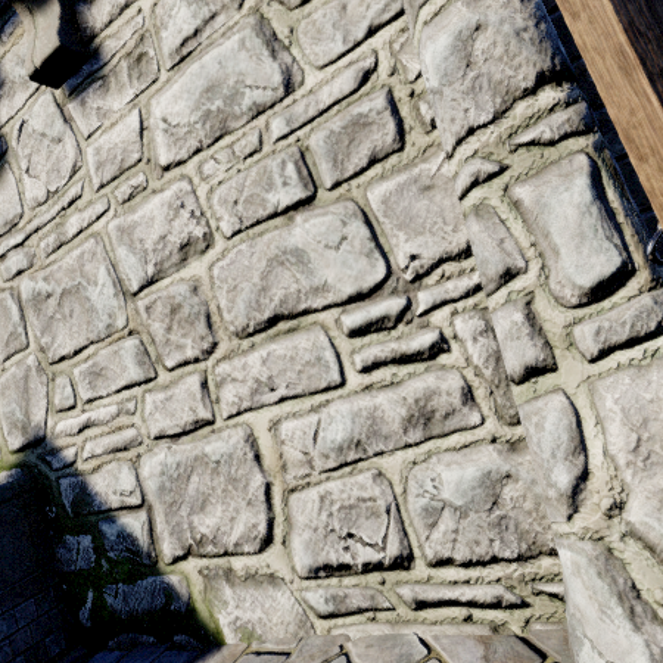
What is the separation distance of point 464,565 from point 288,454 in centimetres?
82

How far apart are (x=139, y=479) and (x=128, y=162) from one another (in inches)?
66.3

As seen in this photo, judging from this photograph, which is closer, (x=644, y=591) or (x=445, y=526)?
(x=644, y=591)

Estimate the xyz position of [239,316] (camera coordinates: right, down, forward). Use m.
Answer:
(-0.42, -0.08, 2.18)

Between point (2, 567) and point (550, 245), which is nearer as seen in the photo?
point (550, 245)

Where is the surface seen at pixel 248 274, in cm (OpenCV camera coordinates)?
(-38, -27, 213)

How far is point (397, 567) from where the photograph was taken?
1965 mm

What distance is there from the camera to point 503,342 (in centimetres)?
146

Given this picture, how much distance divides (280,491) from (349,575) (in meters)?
0.44

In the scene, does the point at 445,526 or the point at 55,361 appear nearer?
the point at 445,526

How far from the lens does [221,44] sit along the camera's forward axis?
205 centimetres

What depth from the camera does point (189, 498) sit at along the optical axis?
8.07 ft

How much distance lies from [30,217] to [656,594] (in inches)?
134

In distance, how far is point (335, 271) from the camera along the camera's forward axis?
193 centimetres

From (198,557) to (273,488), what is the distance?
2.08 ft

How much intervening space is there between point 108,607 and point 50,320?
168cm

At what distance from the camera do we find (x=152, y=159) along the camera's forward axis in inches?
91.6

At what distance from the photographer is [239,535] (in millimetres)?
2333

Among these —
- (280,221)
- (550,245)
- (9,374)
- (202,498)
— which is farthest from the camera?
(9,374)

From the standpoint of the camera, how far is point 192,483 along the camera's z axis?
8.01 ft

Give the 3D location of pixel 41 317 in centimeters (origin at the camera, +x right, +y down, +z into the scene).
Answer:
(-176, -10, 288)

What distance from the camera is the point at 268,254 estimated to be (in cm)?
207

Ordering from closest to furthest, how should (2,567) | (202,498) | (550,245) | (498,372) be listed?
(550,245) < (498,372) < (202,498) < (2,567)
